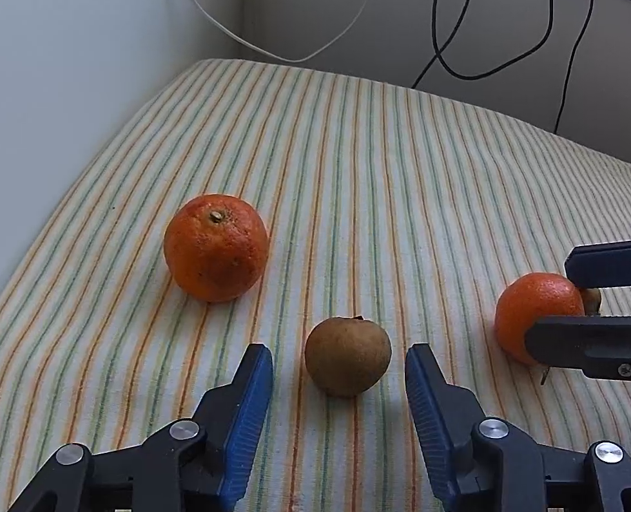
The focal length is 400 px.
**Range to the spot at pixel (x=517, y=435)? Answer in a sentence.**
The spot at pixel (x=517, y=435) lies at roughly 7.1 centimeters from the camera.

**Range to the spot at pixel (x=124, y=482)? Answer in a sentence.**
The spot at pixel (x=124, y=482) lies at roughly 6.5 centimeters from the camera.

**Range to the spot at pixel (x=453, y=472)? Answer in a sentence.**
The spot at pixel (x=453, y=472) lies at roughly 6.9 centimeters from the camera.

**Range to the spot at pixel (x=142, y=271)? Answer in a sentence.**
The spot at pixel (x=142, y=271) lies at roughly 14.7 centimeters from the camera.

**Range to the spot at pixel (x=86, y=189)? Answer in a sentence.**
The spot at pixel (x=86, y=189) lies at roughly 17.4 centimeters from the camera.

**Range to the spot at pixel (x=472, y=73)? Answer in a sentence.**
The spot at pixel (x=472, y=73) lies at roughly 37.0 centimeters from the camera.

